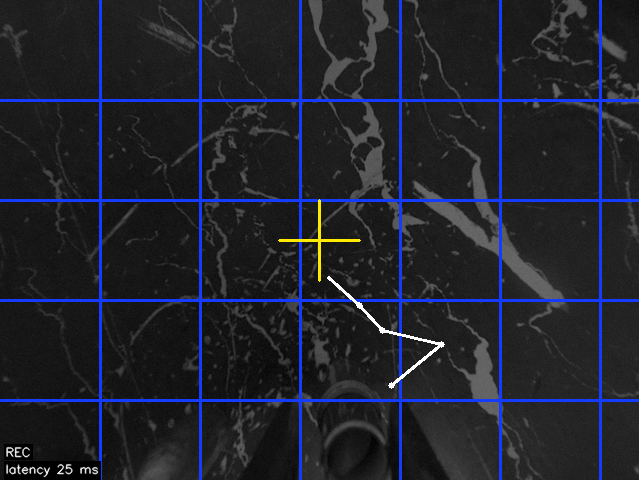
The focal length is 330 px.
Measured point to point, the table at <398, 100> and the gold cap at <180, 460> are 14.9 centimetres apart.
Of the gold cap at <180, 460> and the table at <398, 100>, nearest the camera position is the gold cap.
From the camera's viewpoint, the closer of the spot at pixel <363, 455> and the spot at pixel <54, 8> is the spot at pixel <363, 455>.
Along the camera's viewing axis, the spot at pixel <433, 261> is 13.5 centimetres out.
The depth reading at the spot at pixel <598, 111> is 13.9 centimetres.
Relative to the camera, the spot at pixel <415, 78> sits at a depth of 14.4 centimetres.
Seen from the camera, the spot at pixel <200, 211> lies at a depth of 14.1 centimetres.
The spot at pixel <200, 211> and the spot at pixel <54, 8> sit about 10.8 centimetres from each other.
